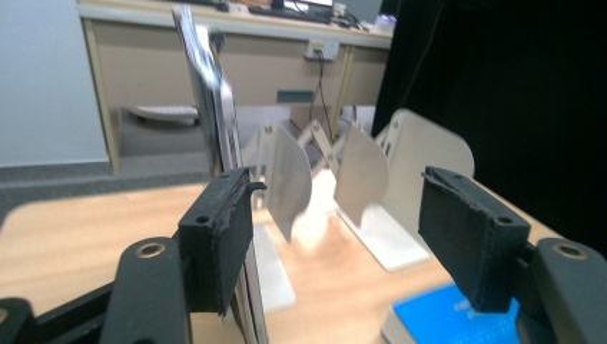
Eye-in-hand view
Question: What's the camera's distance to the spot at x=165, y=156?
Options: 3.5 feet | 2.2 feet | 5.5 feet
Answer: 5.5 feet

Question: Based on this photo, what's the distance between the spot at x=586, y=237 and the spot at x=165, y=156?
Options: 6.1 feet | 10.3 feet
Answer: 6.1 feet

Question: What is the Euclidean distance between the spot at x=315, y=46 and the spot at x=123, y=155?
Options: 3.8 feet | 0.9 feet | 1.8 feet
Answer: 3.8 feet

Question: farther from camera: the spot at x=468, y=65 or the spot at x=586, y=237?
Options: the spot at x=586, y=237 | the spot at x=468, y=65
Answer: the spot at x=468, y=65

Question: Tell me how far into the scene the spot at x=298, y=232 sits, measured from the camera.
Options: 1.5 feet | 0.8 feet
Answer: 1.5 feet

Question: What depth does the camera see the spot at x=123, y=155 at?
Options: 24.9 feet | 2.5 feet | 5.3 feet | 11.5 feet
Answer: 5.3 feet

